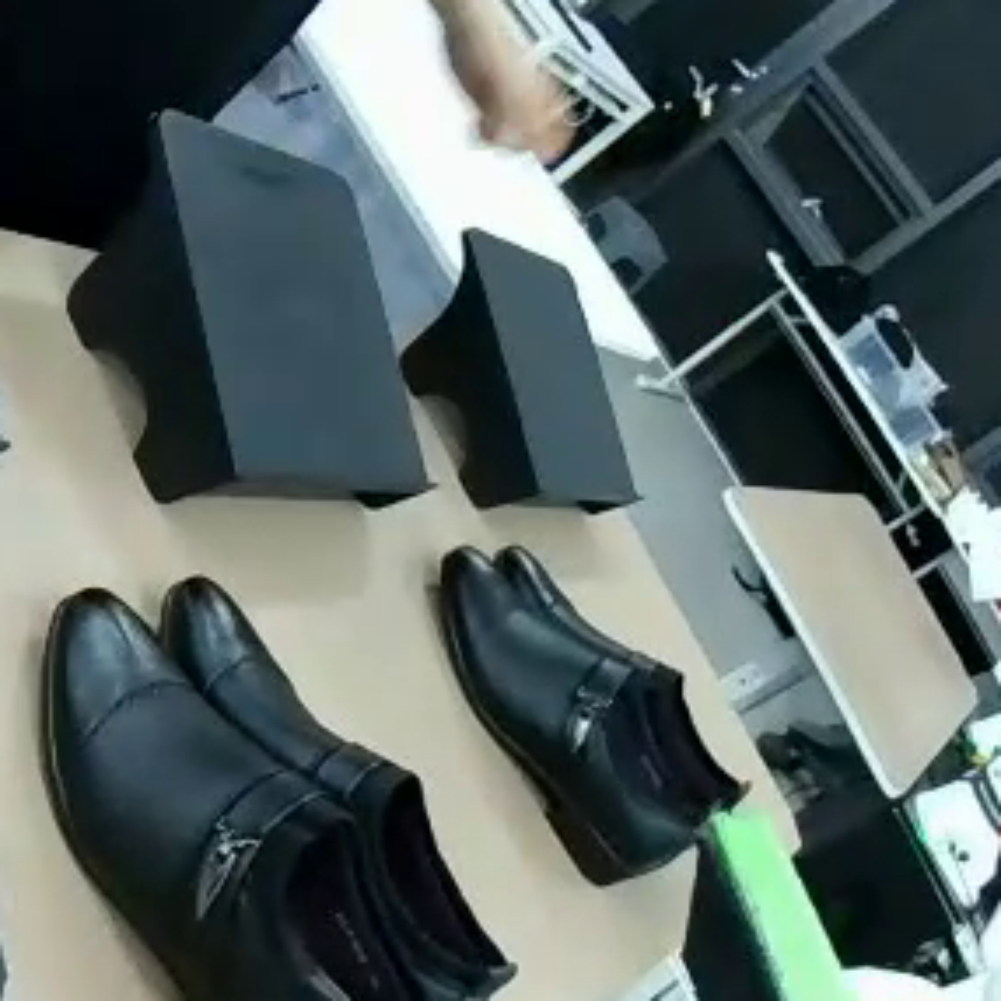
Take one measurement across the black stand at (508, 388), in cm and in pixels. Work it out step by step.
True size ≈ 22.3 cm
Endpoints: (465, 259), (546, 501)
Size in pixels = √((546 − 465)² + (501 − 259)²) = 255 px
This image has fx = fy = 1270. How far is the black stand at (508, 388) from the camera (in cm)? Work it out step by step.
Depth = focal length × true size / size in pixels = 1270 × 22.3 / 255 = 111.1 cm
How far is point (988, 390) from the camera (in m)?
4.307
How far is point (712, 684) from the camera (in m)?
1.244
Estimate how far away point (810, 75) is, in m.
4.583
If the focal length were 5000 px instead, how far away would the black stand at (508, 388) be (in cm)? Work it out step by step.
Depth = focal length × true size / size in pixels = 5000 × 22.3 / 255 = 437.3 cm
